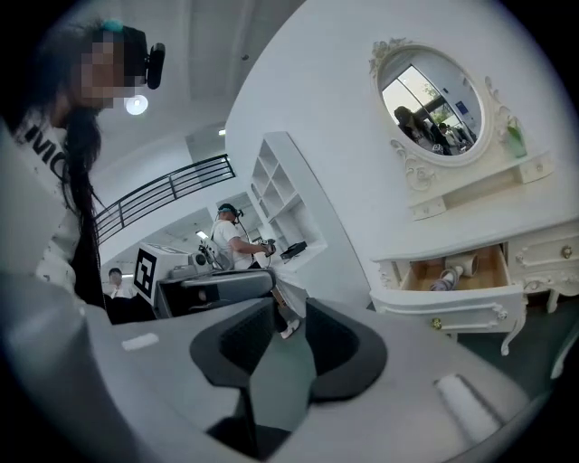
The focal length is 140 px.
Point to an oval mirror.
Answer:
[433,99]

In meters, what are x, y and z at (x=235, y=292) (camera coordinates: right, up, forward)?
(-0.051, -0.058, 0.116)

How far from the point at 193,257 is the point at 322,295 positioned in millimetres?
971

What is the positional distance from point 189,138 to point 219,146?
2.920 feet

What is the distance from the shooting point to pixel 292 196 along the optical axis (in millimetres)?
1134

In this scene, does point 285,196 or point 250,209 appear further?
point 250,209

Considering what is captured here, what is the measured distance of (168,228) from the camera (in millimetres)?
2415

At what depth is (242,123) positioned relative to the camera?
1.815 metres

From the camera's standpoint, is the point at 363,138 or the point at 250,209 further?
the point at 250,209

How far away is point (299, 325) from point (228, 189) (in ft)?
9.546

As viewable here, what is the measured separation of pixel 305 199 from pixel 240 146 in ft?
6.728

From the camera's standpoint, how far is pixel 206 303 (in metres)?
0.106

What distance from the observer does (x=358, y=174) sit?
81.1 centimetres

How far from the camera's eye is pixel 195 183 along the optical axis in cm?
272.0

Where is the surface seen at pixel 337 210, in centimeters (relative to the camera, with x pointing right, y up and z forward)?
(39.5, 17.0, 109.8)

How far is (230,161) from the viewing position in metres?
3.189

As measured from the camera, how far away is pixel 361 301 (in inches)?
41.35

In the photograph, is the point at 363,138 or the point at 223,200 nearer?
the point at 363,138
